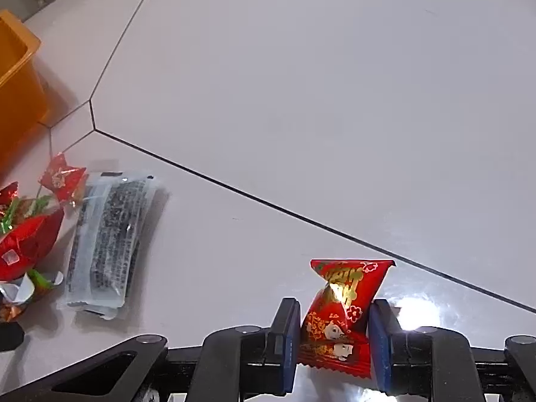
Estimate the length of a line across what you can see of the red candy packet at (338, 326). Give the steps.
Actual size ~ 3.6 cm
Opposite edges: (330, 368), (352, 261)
Apparent size = sqrt((352 - 330)**2 + (368 - 261)**2) = 109 px
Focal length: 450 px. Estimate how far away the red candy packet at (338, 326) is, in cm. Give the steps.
Depth = focal length * actual size / apparent size = 450 * 3.6 / 109 = 14.9 cm
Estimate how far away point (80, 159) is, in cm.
30.0
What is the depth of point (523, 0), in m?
0.29
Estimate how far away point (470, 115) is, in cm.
24.6
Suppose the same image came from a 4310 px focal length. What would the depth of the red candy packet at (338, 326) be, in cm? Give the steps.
Depth = focal length * actual size / apparent size = 4310 * 3.6 / 109 = 142.3 cm
